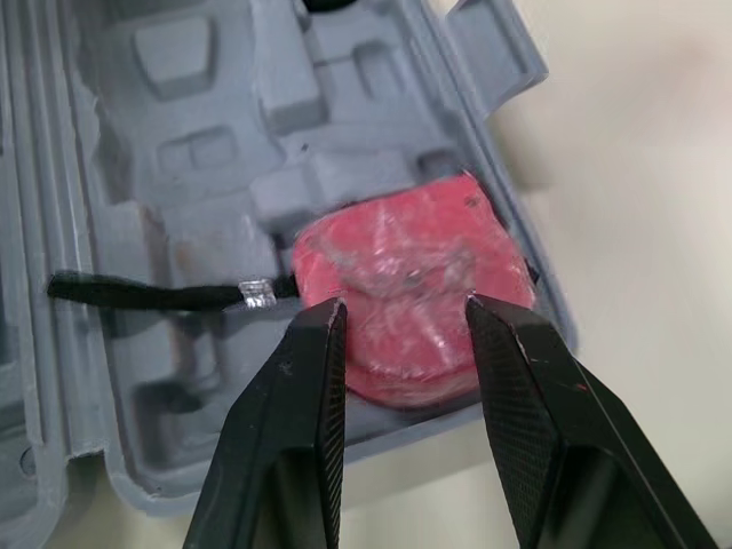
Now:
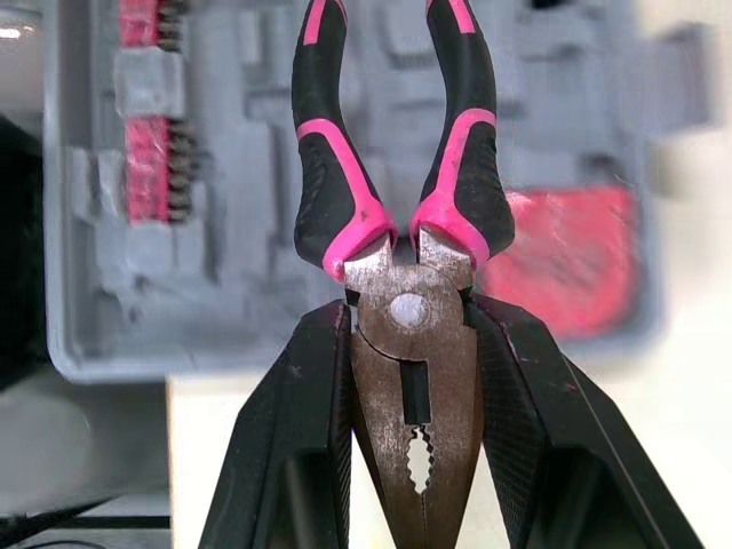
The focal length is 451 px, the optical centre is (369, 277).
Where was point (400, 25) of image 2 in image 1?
[162, 54]
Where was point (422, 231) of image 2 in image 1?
moved
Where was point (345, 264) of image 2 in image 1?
moved
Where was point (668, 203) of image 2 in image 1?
[534, 190]
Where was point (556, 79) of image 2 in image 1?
[362, 78]
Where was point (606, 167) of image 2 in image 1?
[446, 161]
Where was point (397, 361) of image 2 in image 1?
moved
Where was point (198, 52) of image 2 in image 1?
out of view
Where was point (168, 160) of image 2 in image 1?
out of view
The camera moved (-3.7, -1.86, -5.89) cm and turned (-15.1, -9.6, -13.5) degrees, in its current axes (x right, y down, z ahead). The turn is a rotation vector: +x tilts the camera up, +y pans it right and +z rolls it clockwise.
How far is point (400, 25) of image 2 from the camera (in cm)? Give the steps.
Match in image 1: (162, 54)
Lens distortion: small
With the camera's turn undone = (162, 54) rotated by (15.1, 9.6, 13.5) degrees = (295, -143)
Shift in y = -143 - 25 = -168 px
Pixels from centre = -143 - 277 = -420 px
Depth = (focal length · move down - pixels from centre · move ahead) / shift = (451 · (-1.86) - (-420) · (-5.89)) / (-168) = (-838.86 - 2473.8) / (-168) = -3312.66 / (-168) = 19.7 cm
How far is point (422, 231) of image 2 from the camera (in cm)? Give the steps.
Match in image 1: it moved, so can't triangulate
Estimated depth ≈ 9.2 cm
